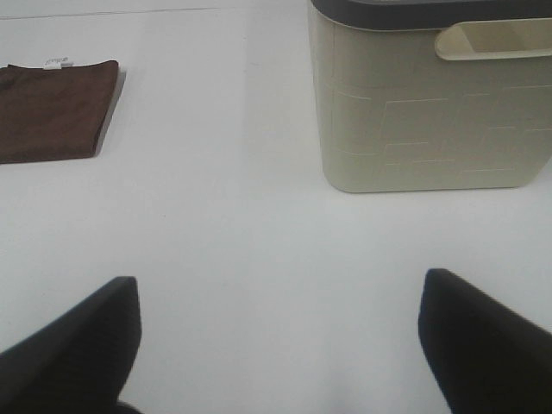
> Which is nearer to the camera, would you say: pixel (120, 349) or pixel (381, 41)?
pixel (120, 349)
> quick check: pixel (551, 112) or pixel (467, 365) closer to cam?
pixel (467, 365)
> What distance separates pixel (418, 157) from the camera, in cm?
39.1
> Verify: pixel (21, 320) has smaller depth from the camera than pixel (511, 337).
nope
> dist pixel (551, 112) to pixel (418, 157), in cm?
10.5
